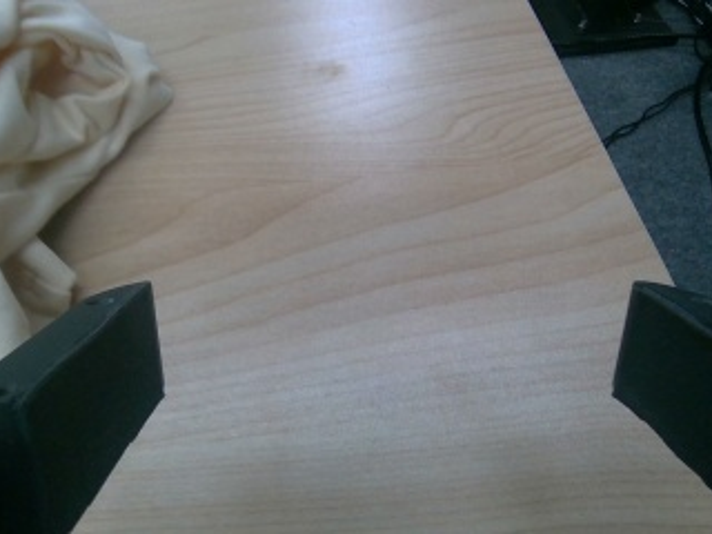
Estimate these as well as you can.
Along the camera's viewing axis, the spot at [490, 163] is 17.4 cm out.
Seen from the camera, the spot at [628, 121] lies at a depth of 117.9 cm.
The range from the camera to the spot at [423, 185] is 17.0 cm.
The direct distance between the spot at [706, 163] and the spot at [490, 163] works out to 120.4 cm.
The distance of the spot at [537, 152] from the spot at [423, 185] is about 4.5 cm.
